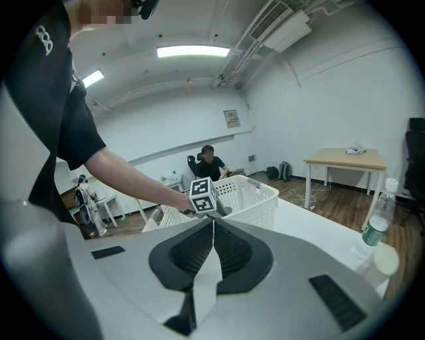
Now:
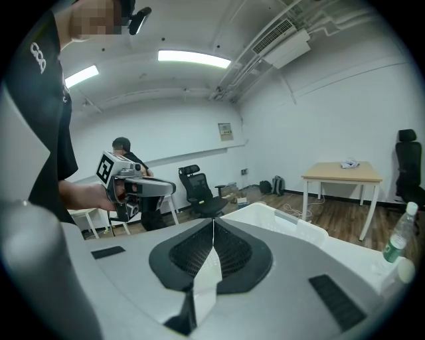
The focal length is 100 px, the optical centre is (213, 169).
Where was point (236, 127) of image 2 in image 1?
[243, 113]
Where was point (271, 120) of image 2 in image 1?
[277, 105]
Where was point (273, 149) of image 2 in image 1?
[279, 134]
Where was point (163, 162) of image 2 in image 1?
[172, 151]
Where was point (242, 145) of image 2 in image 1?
[249, 131]
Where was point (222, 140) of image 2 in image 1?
[229, 127]
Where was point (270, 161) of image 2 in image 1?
[277, 146]
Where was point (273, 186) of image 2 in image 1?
[280, 172]
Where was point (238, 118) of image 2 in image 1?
[244, 104]
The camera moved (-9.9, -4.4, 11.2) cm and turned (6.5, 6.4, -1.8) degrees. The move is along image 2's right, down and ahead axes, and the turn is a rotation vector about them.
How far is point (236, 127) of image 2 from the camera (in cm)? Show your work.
Same point in image 1: (243, 113)
Lens distortion: too large to triangulate
Depth by eye ≈ 307.9 cm
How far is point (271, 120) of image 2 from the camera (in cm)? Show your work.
Same point in image 1: (277, 105)
Lens distortion: too large to triangulate
Depth by eye ≈ 216.8 cm
